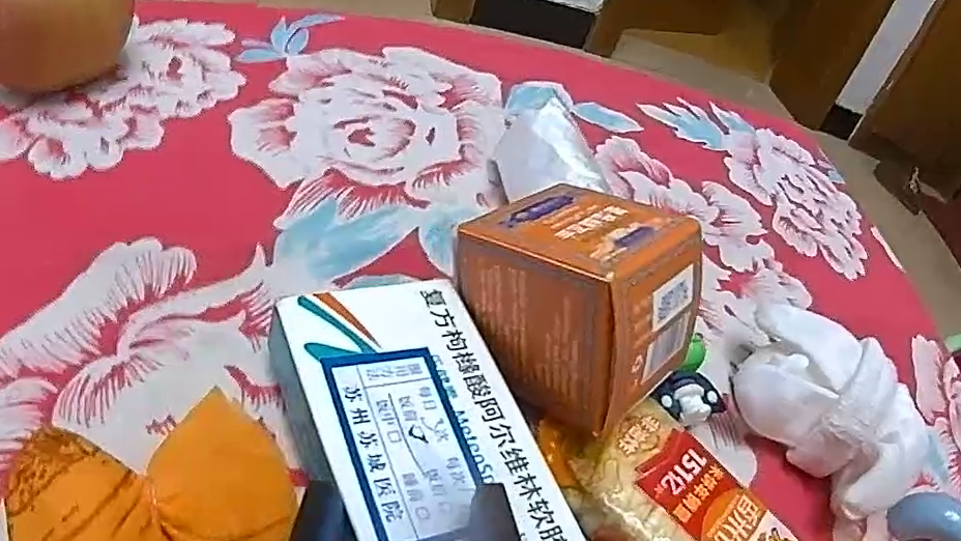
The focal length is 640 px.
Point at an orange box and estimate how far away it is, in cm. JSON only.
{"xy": [579, 286], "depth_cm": 13.7}
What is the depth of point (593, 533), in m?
0.15
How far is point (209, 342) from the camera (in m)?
0.17
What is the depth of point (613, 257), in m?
0.14
